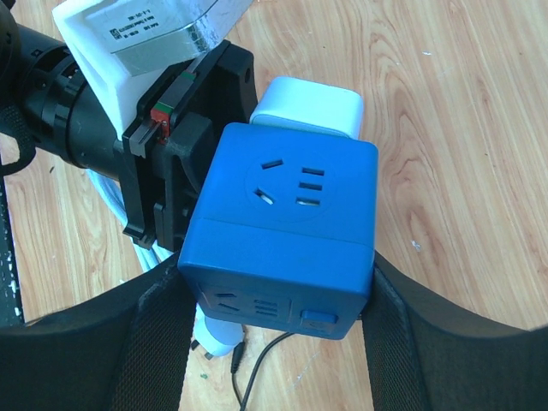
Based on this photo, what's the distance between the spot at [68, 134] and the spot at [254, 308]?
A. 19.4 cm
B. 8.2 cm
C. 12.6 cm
C
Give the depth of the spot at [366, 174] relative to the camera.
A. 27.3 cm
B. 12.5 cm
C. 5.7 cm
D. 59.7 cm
B
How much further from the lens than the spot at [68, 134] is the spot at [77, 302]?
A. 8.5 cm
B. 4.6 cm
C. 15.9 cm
C
